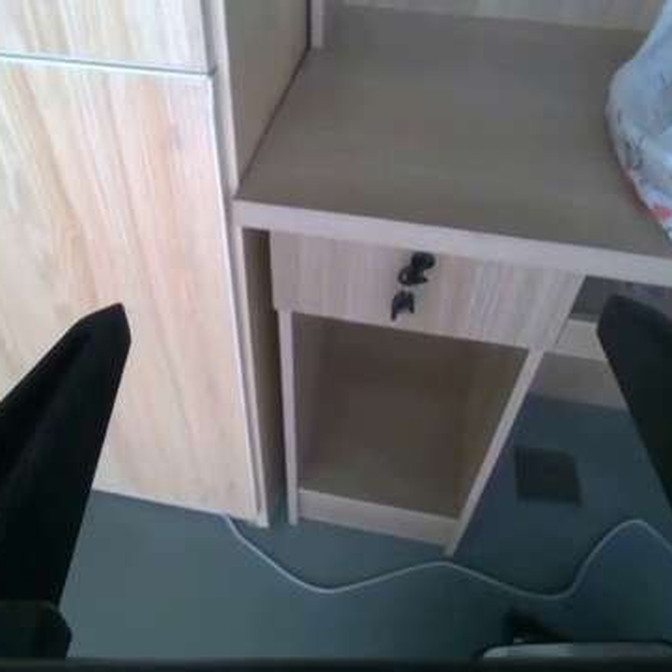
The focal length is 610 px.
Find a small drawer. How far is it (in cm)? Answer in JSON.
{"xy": [488, 301], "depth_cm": 59.2}
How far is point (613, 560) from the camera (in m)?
1.031
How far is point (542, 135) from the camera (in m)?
0.623
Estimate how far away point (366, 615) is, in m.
0.981
